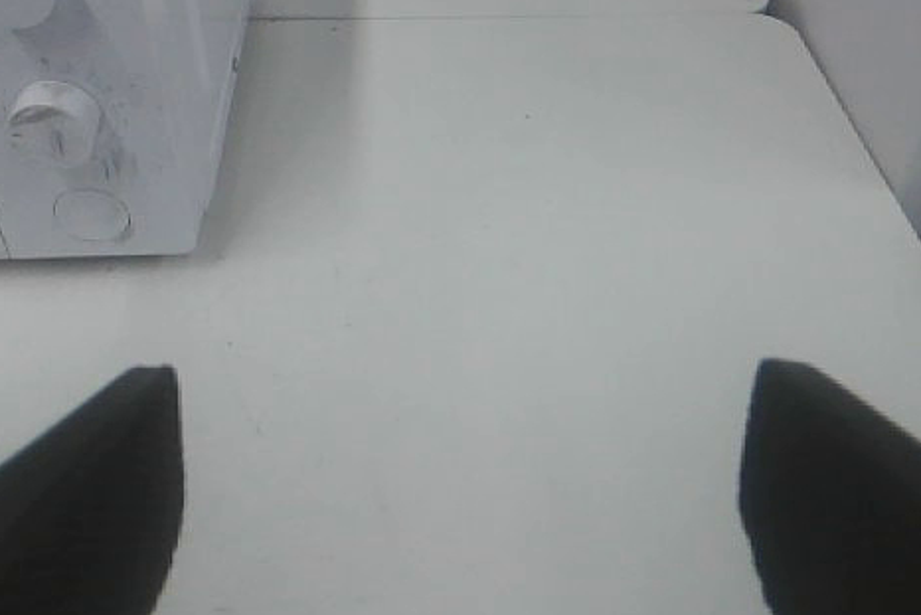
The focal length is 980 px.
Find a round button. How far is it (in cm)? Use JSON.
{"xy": [91, 214], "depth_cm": 48.8}
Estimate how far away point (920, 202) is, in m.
0.600
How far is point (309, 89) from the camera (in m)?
0.648
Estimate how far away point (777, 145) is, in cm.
62.1
